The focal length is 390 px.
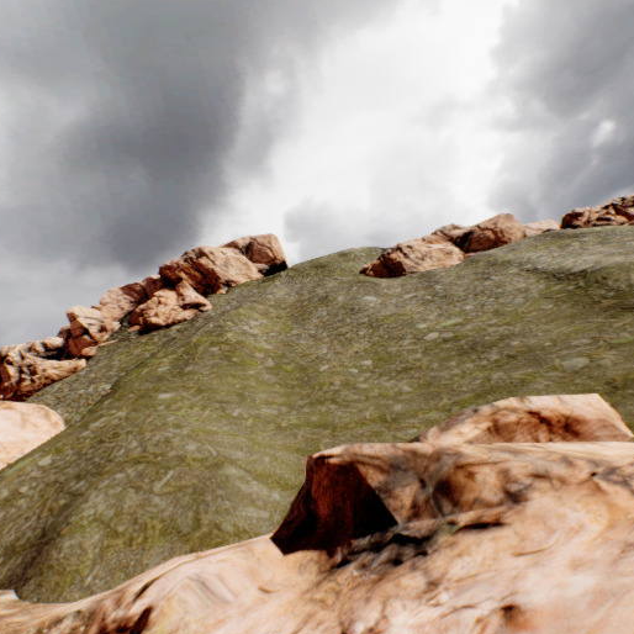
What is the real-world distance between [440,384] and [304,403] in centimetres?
864

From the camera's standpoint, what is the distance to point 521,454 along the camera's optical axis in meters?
9.18

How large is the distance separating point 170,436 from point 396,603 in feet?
50.9

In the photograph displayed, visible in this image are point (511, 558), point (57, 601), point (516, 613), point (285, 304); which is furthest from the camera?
point (285, 304)

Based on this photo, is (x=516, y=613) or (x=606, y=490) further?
(x=606, y=490)

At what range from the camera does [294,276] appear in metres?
76.0

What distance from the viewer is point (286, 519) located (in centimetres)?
1302

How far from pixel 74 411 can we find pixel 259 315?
23.7m

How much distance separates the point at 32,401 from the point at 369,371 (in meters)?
47.1

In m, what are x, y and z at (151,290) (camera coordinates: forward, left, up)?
(78.48, 32.02, 5.04)

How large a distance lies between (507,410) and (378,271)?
52.2m

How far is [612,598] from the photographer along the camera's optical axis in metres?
3.90

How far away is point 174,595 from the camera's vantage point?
8.83 metres

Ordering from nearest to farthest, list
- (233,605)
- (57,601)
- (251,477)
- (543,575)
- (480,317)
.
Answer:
1. (543,575)
2. (233,605)
3. (57,601)
4. (251,477)
5. (480,317)

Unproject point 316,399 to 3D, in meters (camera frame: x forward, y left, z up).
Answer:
(25.79, -0.01, -5.40)

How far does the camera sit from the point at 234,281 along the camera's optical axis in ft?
261

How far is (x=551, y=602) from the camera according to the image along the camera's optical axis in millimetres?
4369

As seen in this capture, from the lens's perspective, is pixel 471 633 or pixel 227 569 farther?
pixel 227 569

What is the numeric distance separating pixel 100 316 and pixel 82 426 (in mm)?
58511

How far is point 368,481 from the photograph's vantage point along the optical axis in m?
10.7

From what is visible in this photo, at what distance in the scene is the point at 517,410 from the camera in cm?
1283

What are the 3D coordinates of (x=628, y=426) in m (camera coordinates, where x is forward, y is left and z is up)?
(12.87, -10.63, -3.73)

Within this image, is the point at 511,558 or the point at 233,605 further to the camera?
the point at 233,605
